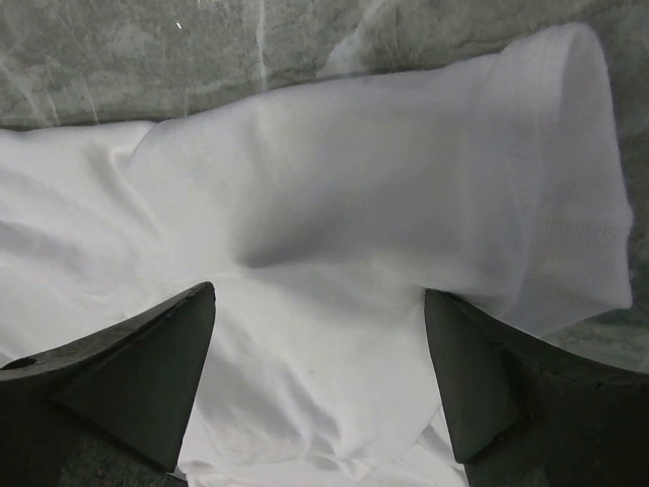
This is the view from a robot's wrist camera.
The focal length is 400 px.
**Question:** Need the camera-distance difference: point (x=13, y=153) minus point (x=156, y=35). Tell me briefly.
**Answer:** Taking point (x=156, y=35) as the reference, point (x=13, y=153) is farther away by 52 mm.

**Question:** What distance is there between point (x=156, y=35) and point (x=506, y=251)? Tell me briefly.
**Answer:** The segment joining point (x=156, y=35) and point (x=506, y=251) has a length of 130 mm.

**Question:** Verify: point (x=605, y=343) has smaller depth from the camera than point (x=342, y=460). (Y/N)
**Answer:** Y

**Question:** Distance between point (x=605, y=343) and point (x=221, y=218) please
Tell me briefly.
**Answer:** The actual distance between point (x=605, y=343) and point (x=221, y=218) is close to 144 mm.

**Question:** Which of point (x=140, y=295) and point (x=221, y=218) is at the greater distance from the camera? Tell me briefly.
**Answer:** Ranking point (x=140, y=295) and point (x=221, y=218) by depth, the farther comes out as point (x=140, y=295).

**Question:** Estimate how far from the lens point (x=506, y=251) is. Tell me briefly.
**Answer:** The distance between the lens and point (x=506, y=251) is 121 mm.

